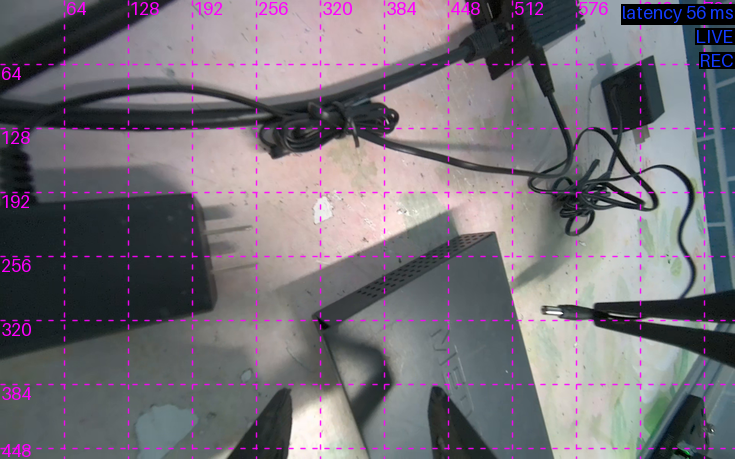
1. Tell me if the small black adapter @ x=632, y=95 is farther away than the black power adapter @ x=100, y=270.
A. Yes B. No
A
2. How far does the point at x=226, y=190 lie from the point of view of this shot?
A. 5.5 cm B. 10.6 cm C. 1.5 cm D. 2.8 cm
B
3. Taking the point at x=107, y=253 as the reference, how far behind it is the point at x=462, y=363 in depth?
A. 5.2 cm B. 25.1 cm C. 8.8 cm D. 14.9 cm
A
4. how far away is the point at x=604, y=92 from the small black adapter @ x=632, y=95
2.1 cm
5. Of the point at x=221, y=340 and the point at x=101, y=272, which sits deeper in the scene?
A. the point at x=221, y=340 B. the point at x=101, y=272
A
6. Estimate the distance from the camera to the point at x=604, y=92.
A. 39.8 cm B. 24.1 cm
B
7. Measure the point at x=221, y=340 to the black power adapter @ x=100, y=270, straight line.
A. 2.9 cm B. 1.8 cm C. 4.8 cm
C
